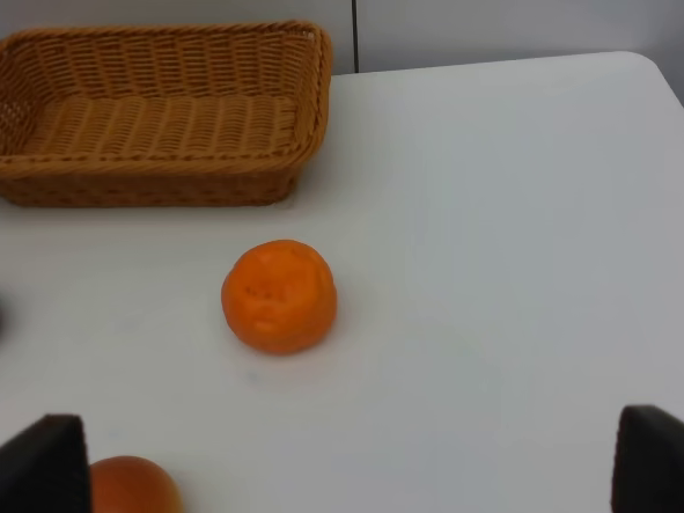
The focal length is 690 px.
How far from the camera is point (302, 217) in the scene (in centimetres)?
53.9

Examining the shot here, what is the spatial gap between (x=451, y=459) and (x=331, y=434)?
7.0 centimetres

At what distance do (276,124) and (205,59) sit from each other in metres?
0.09

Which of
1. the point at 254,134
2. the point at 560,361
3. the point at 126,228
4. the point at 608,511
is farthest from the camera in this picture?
the point at 254,134

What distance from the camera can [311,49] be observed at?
604 millimetres

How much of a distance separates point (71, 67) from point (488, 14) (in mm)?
385

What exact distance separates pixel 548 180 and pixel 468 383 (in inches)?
7.99

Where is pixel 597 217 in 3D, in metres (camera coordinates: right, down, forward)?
(0.187, -0.029, 0.517)

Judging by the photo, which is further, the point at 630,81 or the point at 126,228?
the point at 630,81

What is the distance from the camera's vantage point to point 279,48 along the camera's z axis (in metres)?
0.62

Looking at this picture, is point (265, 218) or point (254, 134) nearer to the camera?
point (265, 218)

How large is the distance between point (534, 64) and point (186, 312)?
1.323 ft

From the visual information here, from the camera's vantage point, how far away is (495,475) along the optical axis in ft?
1.26

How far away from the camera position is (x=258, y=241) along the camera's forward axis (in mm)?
525

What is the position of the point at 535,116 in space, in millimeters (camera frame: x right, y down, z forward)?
(166, -120, 607)

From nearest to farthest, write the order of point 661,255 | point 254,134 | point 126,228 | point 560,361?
point 560,361
point 661,255
point 126,228
point 254,134

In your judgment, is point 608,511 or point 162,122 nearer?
point 608,511

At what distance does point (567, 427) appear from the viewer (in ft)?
1.31

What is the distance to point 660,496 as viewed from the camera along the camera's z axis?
4.09 inches

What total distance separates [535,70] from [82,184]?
1.356 ft

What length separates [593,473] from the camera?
1.248 feet

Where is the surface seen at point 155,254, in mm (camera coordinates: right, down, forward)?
(-140, -2, 522)

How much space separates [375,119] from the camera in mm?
621
